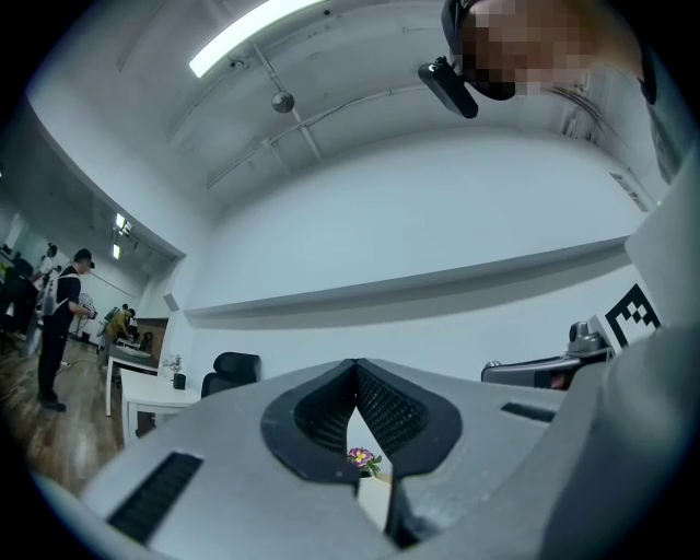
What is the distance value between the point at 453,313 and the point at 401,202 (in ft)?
2.238

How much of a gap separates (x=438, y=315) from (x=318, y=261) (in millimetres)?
683

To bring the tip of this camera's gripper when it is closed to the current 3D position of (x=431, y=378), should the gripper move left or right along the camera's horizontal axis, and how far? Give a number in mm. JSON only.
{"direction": "right", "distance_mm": 33}

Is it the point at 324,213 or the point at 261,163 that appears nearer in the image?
the point at 324,213

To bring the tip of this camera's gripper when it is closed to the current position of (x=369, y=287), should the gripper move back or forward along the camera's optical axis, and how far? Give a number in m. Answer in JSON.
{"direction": "forward", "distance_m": 0.682}

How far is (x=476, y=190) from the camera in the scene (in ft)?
2.567

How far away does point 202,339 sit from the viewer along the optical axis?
1253mm

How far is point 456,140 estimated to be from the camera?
42.93 inches

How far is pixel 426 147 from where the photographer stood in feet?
3.792

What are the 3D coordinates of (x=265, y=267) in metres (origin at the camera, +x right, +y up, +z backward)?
(-0.602, 0.080, -1.076)

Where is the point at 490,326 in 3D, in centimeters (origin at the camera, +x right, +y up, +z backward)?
(63.5, -21.8, -61.0)

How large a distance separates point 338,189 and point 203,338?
6.116 feet

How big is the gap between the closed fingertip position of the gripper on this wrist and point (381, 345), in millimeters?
710

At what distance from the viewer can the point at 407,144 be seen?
4.136 feet

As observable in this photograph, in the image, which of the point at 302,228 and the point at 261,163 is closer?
the point at 302,228

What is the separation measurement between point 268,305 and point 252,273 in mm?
279

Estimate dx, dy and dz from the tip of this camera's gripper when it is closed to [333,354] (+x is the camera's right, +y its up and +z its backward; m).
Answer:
(-0.104, -0.343, -0.701)

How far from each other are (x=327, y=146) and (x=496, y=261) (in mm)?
1899

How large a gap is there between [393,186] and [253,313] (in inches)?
53.96

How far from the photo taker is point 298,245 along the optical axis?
3.454ft

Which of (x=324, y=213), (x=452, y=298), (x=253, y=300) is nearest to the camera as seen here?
(x=452, y=298)

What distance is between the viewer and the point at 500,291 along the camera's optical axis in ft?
2.144

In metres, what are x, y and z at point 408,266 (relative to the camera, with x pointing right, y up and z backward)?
(0.258, 0.057, -0.723)

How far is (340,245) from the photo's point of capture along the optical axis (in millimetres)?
921

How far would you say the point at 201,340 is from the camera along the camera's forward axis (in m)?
1.253

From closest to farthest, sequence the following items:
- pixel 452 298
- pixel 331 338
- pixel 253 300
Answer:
pixel 452 298, pixel 331 338, pixel 253 300

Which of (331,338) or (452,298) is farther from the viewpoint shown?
(331,338)
